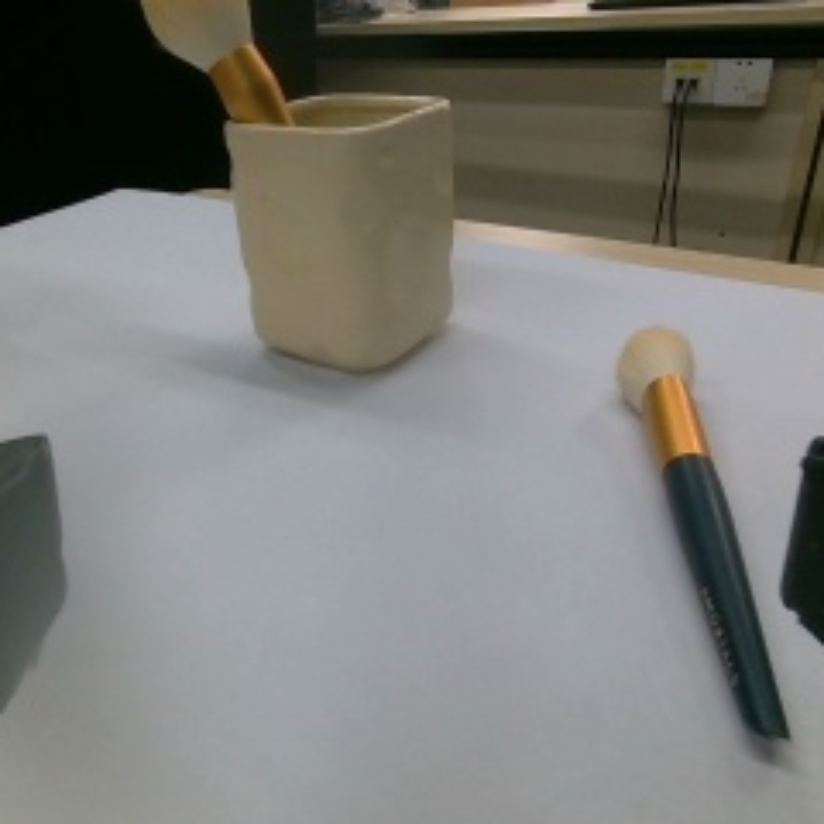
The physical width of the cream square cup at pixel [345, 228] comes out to 97 millimetres.
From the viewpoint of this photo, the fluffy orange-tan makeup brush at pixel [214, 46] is 300 millimetres away.
